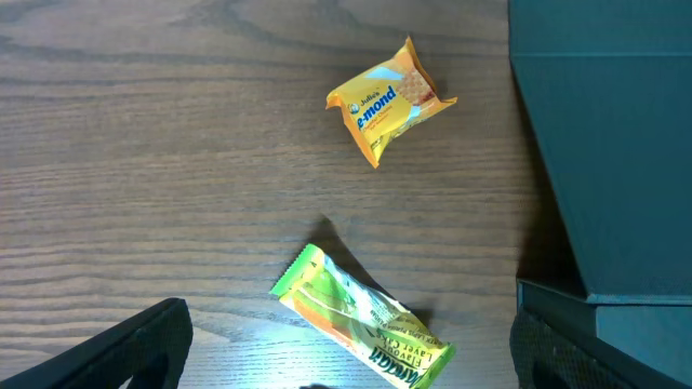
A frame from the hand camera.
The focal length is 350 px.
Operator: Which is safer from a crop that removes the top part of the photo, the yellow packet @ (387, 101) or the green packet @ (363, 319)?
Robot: the green packet
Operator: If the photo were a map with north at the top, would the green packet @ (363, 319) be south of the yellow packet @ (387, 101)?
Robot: yes
